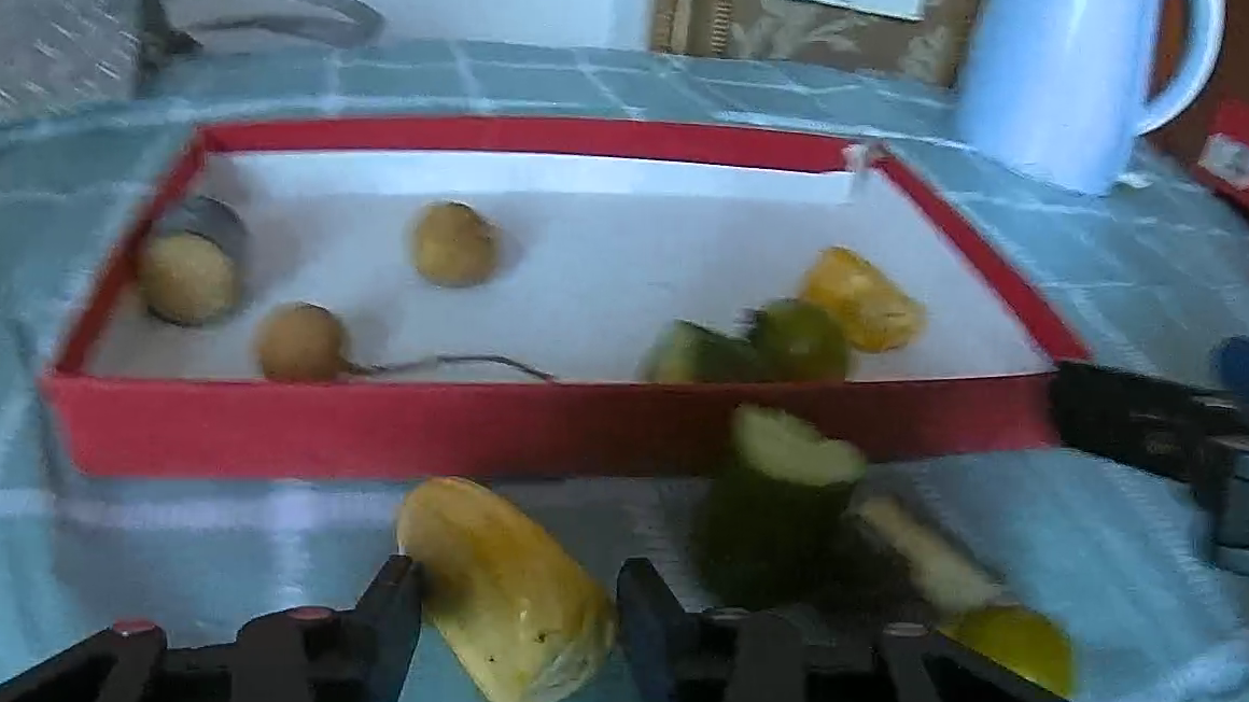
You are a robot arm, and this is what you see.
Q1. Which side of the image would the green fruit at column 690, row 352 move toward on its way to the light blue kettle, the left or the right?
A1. Right

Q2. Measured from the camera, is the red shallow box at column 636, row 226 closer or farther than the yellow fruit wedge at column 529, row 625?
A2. Farther

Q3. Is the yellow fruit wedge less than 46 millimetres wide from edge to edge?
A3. Yes

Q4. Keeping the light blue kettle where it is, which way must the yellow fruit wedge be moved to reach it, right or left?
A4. Right

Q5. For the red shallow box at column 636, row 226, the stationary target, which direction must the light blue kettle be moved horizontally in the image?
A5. Left

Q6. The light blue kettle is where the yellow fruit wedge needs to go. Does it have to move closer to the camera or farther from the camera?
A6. Farther

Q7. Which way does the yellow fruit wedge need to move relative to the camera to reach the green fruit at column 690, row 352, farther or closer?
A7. Farther

